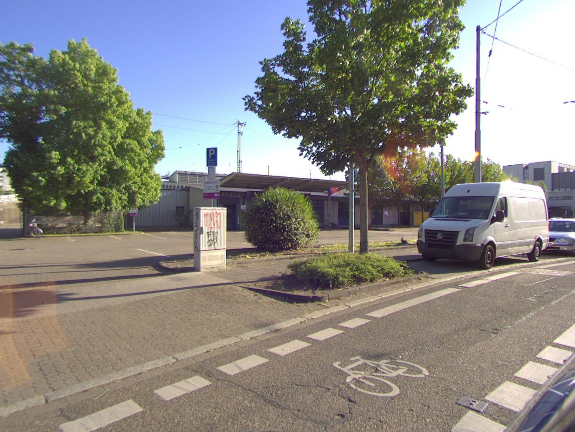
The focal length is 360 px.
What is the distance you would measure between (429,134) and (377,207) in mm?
41590

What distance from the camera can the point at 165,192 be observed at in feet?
123

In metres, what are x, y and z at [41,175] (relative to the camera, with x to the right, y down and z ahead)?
(-15.23, -2.41, 21.40)

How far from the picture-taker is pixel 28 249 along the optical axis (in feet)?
47.7

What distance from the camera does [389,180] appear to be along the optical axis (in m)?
44.5

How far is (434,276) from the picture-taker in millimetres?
8841

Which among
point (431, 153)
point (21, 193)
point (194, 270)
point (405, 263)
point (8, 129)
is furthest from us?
point (431, 153)

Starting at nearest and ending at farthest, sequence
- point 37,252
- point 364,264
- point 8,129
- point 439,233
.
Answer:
point 364,264 → point 439,233 → point 37,252 → point 8,129

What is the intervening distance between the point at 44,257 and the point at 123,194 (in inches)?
619

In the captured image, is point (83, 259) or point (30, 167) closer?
point (83, 259)

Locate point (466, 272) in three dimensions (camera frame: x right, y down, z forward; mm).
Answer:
(4673, 1426, 9544)

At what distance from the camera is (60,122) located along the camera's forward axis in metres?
24.5

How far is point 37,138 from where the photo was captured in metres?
26.8

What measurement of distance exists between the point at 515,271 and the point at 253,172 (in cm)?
2485

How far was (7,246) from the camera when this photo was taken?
53.7 feet

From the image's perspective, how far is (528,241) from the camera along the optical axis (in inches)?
469

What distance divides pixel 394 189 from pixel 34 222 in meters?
37.0

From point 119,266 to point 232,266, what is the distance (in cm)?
314

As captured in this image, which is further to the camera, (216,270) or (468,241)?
(468,241)

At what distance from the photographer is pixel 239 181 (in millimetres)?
34770

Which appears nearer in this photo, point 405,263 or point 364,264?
point 364,264

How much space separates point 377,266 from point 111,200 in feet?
71.1

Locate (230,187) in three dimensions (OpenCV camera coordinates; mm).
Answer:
(-5928, -2878, 36459)
